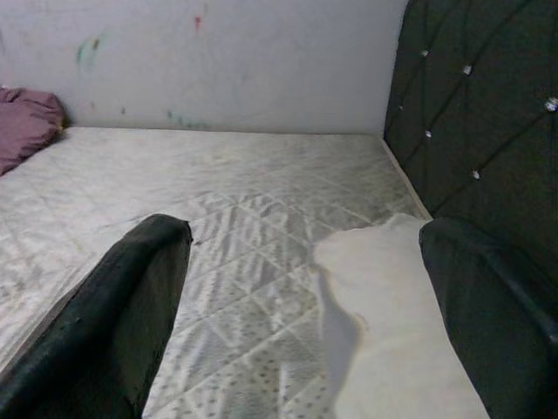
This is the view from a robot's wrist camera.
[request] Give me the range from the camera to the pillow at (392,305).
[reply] 44 centimeters
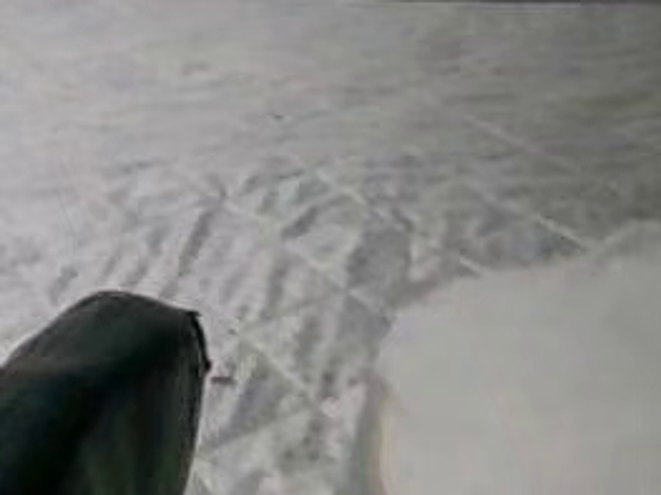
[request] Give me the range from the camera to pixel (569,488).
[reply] 38 centimeters
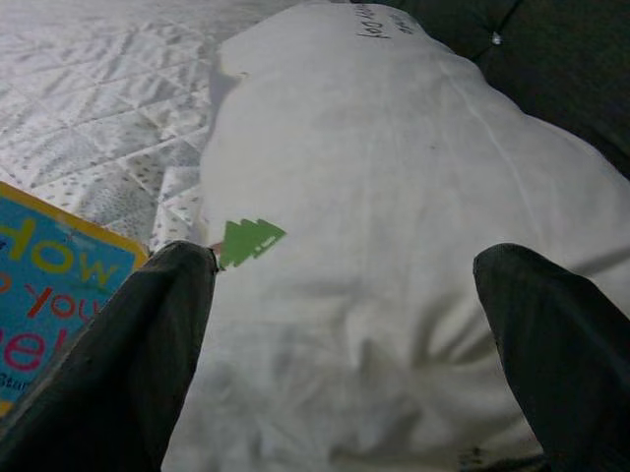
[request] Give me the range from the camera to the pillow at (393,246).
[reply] 22 centimeters
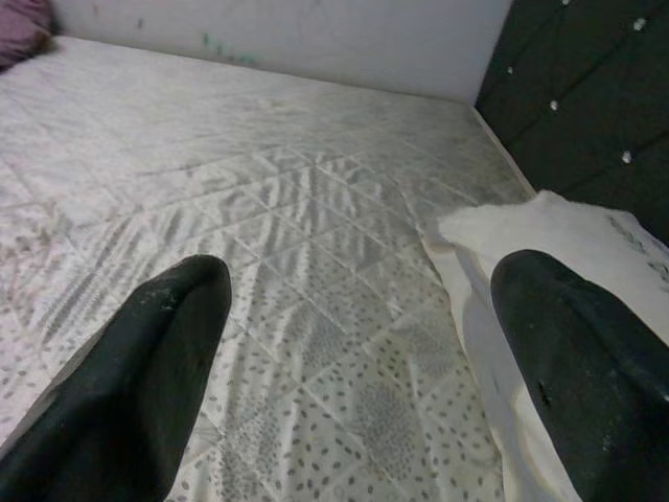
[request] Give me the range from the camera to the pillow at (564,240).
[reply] 51 centimeters
